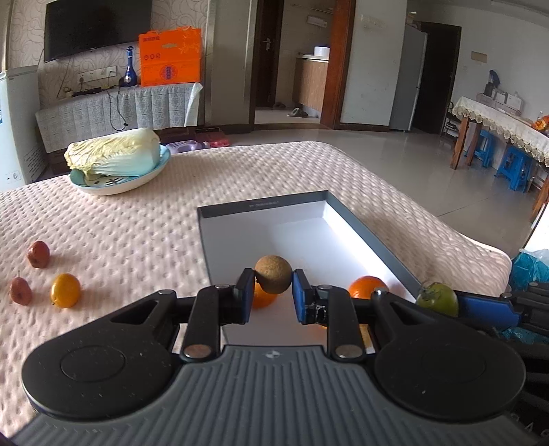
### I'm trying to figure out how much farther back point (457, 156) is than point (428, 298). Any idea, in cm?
From the camera, point (457, 156) is more distant than point (428, 298) by 190.8 centimetres.

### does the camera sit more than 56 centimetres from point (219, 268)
No.

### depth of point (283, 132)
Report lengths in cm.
Point (283, 132) lies at roughly 240.8 centimetres from the camera.

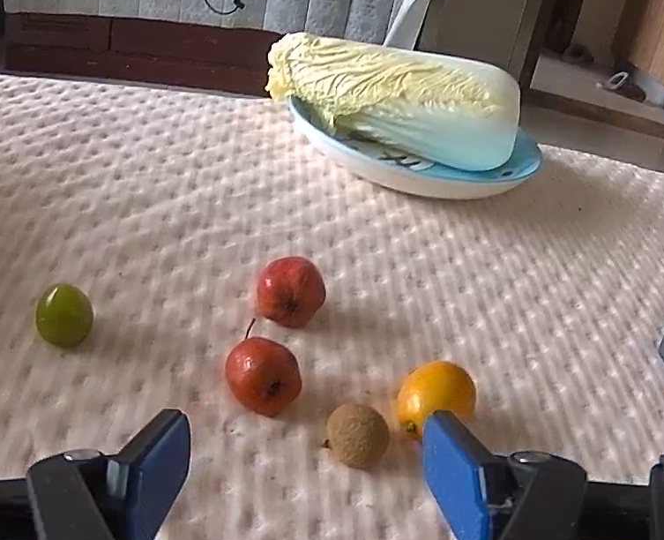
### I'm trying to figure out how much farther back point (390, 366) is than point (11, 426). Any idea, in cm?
From the camera, point (390, 366) is more distant than point (11, 426) by 7.8 centimetres.

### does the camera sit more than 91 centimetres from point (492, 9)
Yes.

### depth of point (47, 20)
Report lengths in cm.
Point (47, 20) lies at roughly 163.9 centimetres from the camera.

